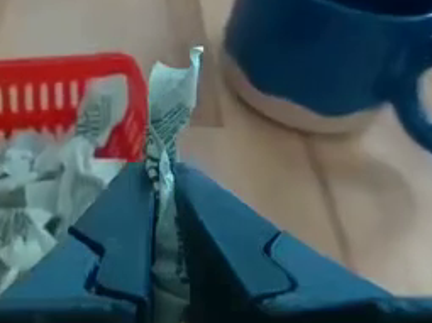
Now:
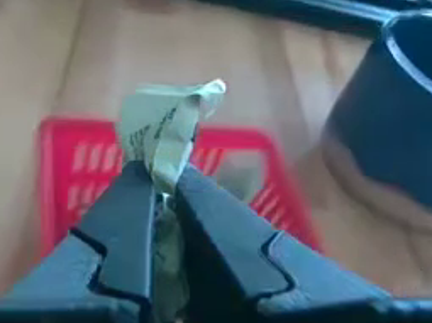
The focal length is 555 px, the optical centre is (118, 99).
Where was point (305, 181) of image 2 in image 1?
[202, 103]
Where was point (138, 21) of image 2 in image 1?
out of view
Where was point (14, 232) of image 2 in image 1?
out of view
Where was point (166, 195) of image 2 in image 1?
on the gripper
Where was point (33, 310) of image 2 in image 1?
on the gripper
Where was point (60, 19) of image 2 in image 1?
out of view
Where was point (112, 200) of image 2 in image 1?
on the gripper
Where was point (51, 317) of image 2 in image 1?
on the gripper
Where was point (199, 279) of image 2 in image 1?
on the gripper
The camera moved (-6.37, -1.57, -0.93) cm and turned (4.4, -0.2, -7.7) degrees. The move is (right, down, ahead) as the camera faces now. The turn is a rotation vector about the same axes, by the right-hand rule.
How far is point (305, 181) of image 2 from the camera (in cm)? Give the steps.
Same point in image 1: (202, 103)
Lens distortion: small
Corrected for the turn = (202, 103) rotated by (-4.4, 0.2, 7.7) degrees = (200, 157)
Parallax in x = 200 - 305 = -105 px
Pixels from centre = 200 - 118 = 82 px
Depth = (focal length · move right - pixels from centre · move ahead) / parallax = (555 · (-6.37) - 82 · (-0.93)) / (-105) = (-3535.35 - (-76.26)) / (-105) = -3459.09 / (-105) = 32.9 cm
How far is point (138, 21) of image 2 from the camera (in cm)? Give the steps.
Same point in image 1: out of view, so can't triangulate
Depth by eye ≈ 42.1 cm
